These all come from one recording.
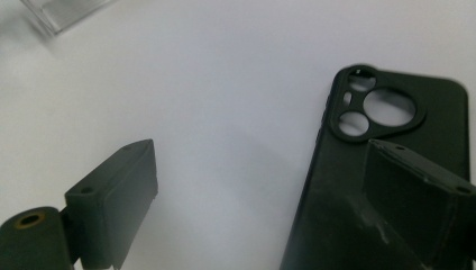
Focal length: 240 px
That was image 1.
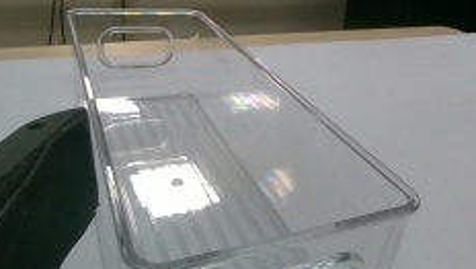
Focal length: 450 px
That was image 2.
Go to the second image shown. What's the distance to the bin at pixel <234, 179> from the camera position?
The range from the camera to the bin at pixel <234, 179> is 28.3 cm.
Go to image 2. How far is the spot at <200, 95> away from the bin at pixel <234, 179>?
The Euclidean distance from the spot at <200, 95> to the bin at pixel <234, 179> measures 10.6 cm.
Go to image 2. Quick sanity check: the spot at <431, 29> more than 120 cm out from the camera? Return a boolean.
False
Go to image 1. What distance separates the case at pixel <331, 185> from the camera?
The scene depth at the case at pixel <331, 185> is 13.7 cm.
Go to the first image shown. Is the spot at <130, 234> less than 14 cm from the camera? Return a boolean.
True
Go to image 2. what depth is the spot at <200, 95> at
The range from the camera to the spot at <200, 95> is 36.6 cm.
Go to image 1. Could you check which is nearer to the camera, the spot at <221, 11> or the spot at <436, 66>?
Measured from the camera, the closer of the spot at <221, 11> and the spot at <436, 66> is the spot at <436, 66>.
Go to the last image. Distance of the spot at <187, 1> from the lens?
From where the picture was taken, the spot at <187, 1> is about 166.5 cm away.
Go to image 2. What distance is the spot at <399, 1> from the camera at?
The range from the camera to the spot at <399, 1> is 158.3 cm.
